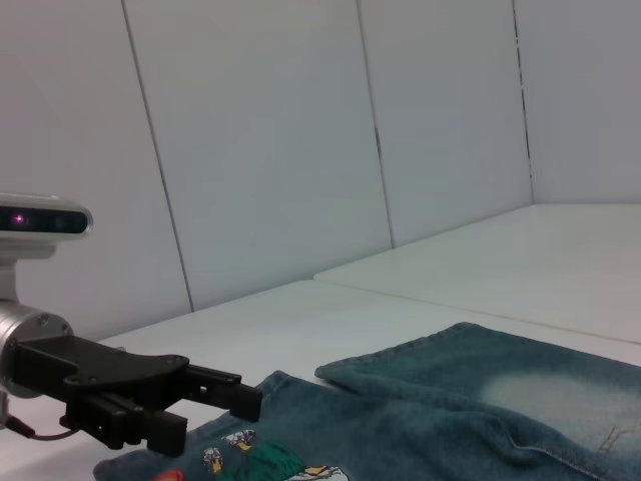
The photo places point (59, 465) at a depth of 51.6 cm.
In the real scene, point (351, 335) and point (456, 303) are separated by 14.4 cm, point to point.
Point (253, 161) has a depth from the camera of 96.8 cm.
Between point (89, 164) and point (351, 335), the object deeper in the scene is point (89, 164).
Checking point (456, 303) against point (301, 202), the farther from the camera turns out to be point (301, 202).
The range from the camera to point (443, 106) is 114.0 cm.
